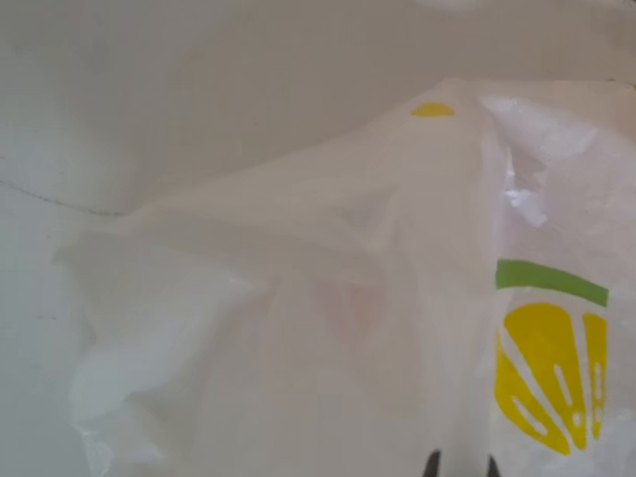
<question>please estimate depth for the spot at <255, 61>
Use cm.</question>
<answer>18.0 cm</answer>
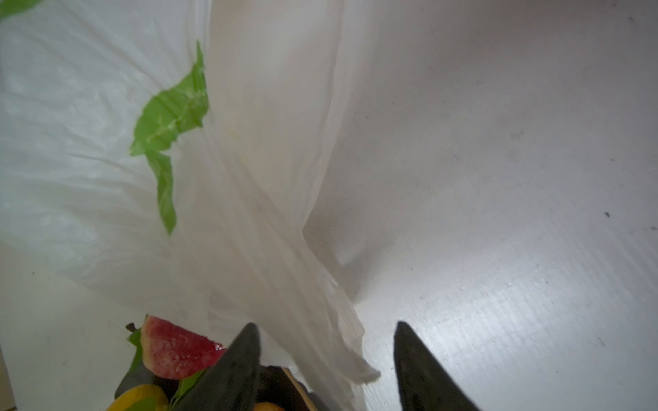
<question>please estimate depth for the spot at <594, 355>
Use cm.</question>
<answer>12.8 cm</answer>
